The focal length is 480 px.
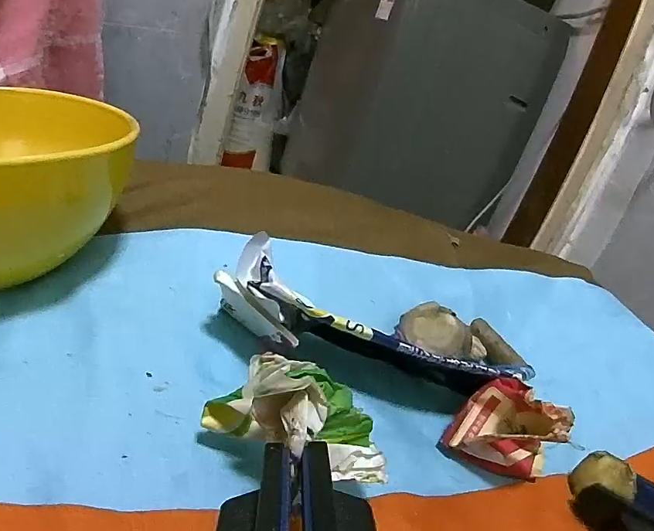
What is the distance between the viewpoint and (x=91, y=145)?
220mm

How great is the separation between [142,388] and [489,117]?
1191 millimetres

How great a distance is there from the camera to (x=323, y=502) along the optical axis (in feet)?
0.291

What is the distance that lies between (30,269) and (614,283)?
3.402 ft

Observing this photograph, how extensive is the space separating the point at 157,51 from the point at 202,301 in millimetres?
513

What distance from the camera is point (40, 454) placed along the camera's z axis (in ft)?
0.378

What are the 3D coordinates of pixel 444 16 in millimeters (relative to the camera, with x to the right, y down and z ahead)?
(276, -584, 973)

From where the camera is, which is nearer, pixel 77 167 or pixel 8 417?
pixel 8 417

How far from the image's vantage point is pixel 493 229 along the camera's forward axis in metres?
1.240

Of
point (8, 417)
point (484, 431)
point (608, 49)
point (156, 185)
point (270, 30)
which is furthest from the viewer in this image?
point (270, 30)

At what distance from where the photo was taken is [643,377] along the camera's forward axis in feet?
0.817

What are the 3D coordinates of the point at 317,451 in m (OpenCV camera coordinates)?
(-0.002, 0.045, 0.110)

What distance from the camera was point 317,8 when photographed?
1.409 meters

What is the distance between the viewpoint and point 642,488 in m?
0.158

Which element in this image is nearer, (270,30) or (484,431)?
(484,431)

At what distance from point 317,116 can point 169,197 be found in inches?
45.96

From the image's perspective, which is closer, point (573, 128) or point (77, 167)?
point (77, 167)

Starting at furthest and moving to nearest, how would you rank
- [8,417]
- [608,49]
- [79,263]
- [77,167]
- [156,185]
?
[608,49]
[156,185]
[79,263]
[77,167]
[8,417]

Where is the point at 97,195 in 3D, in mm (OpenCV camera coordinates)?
(-88, -30, 169)

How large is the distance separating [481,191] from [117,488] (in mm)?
1276

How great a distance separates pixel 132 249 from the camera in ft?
0.707

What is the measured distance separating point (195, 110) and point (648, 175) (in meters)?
0.885

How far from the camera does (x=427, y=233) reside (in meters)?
0.321
